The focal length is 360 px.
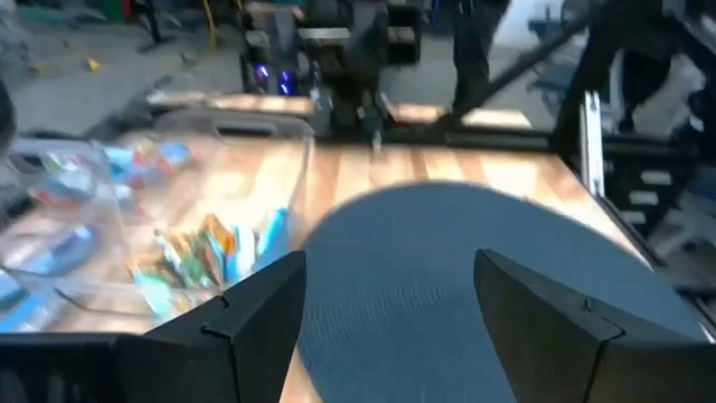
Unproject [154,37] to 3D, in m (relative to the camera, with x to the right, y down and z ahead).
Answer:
(-2.234, -1.816, 3.890)

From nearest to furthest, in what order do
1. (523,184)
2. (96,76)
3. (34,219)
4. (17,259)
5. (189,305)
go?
(189,305)
(17,259)
(34,219)
(523,184)
(96,76)

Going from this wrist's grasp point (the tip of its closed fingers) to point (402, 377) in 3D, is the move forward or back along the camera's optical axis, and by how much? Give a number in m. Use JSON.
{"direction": "forward", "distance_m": 0.167}

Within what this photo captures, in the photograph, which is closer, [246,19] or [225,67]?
[246,19]

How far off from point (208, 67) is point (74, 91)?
1045mm

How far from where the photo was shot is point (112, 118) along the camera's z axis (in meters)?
0.58

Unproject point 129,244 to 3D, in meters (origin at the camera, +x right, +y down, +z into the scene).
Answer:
(-0.248, 0.042, 0.384)

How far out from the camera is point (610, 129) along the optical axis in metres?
0.64

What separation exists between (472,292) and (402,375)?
11.5 centimetres

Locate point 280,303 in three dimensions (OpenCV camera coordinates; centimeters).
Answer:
(-1.8, 2.2, 8.1)

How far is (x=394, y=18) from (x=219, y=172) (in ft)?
1.01

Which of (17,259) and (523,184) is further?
(523,184)

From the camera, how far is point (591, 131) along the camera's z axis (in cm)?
53.6

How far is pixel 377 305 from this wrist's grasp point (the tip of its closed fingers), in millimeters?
234

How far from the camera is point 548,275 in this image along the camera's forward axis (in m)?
0.37

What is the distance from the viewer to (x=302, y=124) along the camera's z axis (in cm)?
60.7

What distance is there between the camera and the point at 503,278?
87mm

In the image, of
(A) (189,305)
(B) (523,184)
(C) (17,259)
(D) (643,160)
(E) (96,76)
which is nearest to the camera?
(A) (189,305)

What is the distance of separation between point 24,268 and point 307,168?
32.5cm

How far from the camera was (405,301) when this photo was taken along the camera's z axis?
13.25 inches

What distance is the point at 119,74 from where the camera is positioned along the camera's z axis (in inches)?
120.92

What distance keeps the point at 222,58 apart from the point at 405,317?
3806mm

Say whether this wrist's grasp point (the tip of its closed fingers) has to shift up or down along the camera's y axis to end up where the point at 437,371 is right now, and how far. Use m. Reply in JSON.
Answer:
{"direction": "down", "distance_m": 0.111}

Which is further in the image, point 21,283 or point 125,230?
point 125,230

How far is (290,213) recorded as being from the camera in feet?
1.39

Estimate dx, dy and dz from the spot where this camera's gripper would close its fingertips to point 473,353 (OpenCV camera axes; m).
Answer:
(0.083, 0.103, 0.188)

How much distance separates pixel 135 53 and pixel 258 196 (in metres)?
3.94
